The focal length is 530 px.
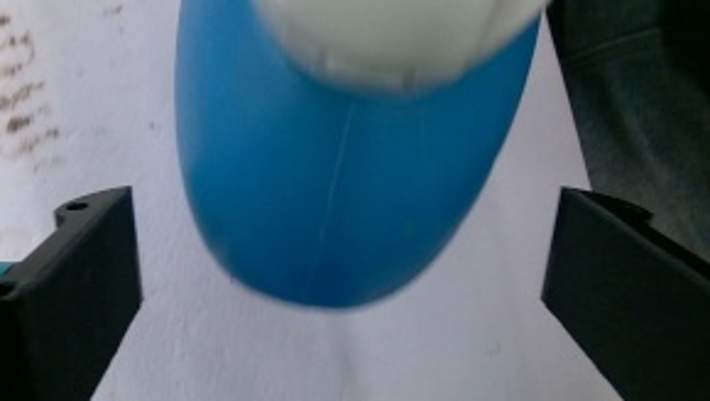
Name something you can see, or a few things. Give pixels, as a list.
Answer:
- bottle [329,179]

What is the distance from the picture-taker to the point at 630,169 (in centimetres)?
34.4

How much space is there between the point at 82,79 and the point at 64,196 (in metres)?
0.052

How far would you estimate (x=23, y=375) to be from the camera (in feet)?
0.213

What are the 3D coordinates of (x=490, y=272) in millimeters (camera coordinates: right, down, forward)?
(60, 33, 247)

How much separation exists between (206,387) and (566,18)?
0.315 metres

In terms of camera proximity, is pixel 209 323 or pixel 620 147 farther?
pixel 620 147

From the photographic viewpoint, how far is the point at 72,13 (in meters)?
0.221

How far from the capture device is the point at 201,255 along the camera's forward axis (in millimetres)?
230

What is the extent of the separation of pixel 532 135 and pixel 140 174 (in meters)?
0.175

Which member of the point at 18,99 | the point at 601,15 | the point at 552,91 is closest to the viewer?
the point at 18,99

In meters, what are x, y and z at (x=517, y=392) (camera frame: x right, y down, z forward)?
(0.073, 0.088, 0.249)

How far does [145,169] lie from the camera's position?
0.226 m

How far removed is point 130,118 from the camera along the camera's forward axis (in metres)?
0.225

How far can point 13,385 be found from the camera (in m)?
0.065

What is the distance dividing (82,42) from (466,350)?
0.720ft

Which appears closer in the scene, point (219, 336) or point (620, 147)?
point (219, 336)

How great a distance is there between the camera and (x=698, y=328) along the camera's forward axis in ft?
0.253
